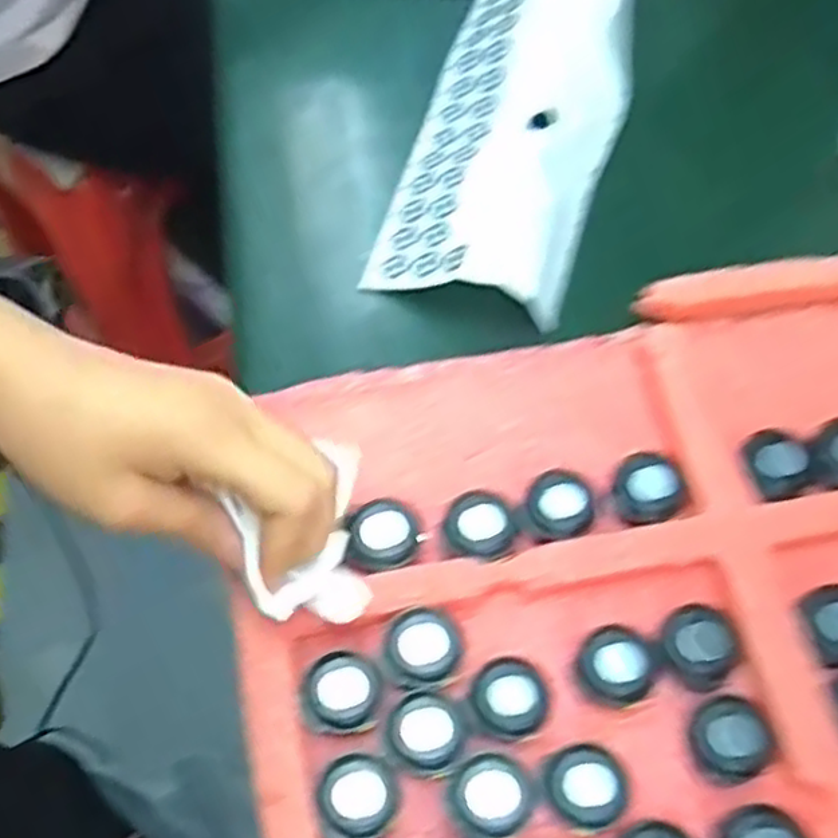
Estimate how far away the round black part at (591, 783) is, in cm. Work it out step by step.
Edge pixels: (586, 744), (586, 830)
Actual size ~ 2.9 cm
Size in the image = 830 - 744 = 86 px
Focal length ~ 840 px
Distance from the camera = focal length * actual size / size in the image = 840 * 2.9 / 86 = 28.3 cm
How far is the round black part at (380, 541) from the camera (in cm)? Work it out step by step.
Edge pixels: (348, 541), (421, 541)
Actual size ~ 2.8 cm
Size in the image = 421 - 348 = 73 px
Distance from the camera = focal length * actual size / size in the image = 840 * 2.8 / 73 = 32.2 cm
